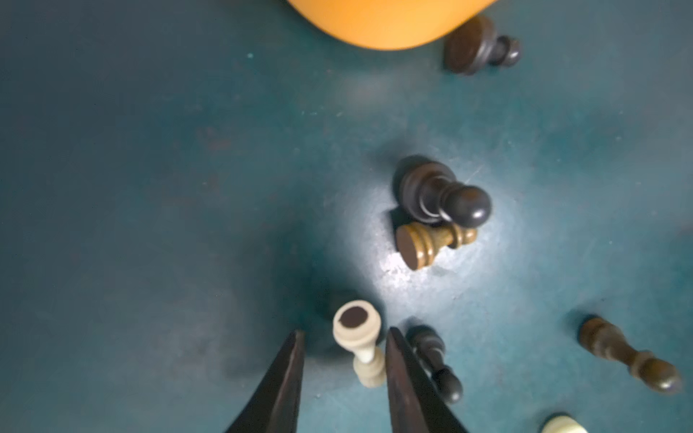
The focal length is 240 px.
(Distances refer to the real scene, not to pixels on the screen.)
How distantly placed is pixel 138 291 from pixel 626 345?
7.43 inches

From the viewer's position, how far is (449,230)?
0.085 m

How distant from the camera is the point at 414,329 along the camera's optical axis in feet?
0.328

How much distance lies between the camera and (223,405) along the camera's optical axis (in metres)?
0.096

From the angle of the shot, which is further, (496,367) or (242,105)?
(496,367)

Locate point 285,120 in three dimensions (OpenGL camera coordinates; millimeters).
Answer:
(-19, 28, -80)

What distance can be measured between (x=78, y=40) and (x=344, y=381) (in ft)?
0.459

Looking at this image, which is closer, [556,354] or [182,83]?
[182,83]

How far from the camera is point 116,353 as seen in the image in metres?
0.088

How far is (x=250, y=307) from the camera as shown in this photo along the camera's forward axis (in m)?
0.090

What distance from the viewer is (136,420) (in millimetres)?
93

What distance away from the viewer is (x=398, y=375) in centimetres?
7.5

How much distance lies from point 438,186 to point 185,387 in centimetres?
11.6

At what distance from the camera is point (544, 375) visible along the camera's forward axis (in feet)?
0.369

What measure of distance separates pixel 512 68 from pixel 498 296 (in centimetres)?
8.3

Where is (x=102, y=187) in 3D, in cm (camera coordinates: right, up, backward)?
(-7.7, 0.7, -7.8)

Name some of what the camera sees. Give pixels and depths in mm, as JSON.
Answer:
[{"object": "brown pawn", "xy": [427, 242], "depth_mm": 79}, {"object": "black pawn", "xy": [439, 190], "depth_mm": 73}]

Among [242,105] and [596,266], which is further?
[596,266]
